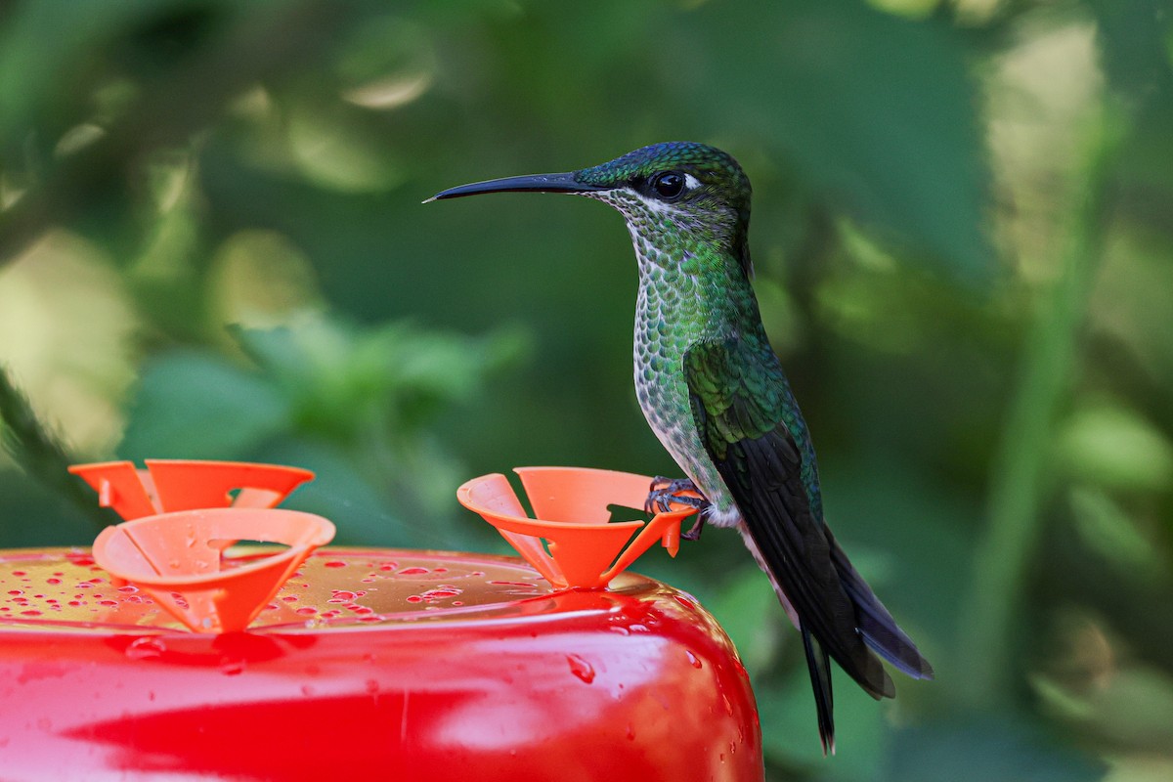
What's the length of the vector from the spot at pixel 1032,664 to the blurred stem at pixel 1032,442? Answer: approx. 5 inches
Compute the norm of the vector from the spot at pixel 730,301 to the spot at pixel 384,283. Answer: approx. 14 inches
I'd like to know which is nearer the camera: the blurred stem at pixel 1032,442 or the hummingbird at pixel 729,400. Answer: the hummingbird
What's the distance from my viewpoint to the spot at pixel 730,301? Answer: approx. 14 inches
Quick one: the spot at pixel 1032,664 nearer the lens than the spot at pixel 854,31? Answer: no
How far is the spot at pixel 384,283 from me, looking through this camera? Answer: approx. 28 inches
